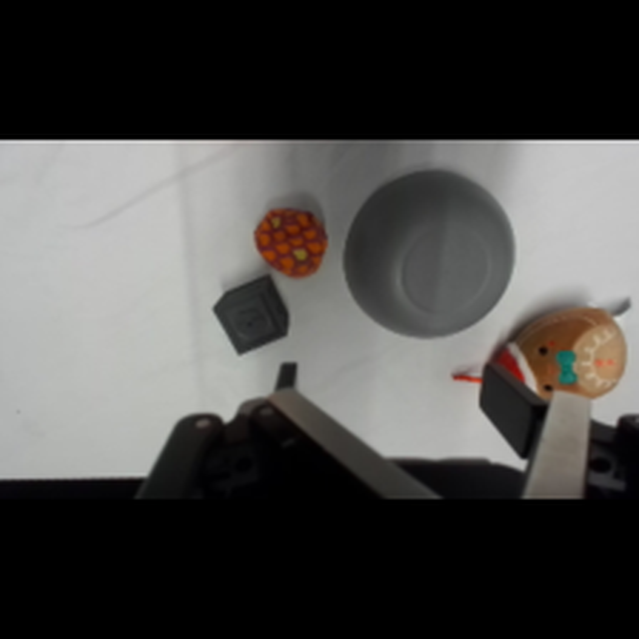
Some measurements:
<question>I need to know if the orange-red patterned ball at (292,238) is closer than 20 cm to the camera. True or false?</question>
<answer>False</answer>
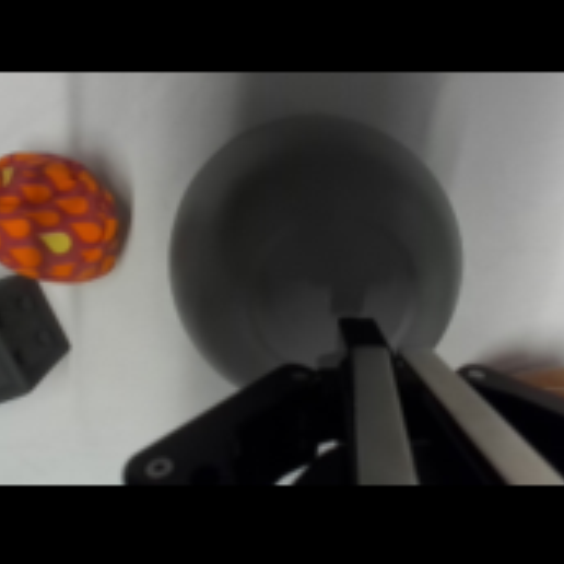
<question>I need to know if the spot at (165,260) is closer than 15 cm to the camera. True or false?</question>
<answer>False</answer>
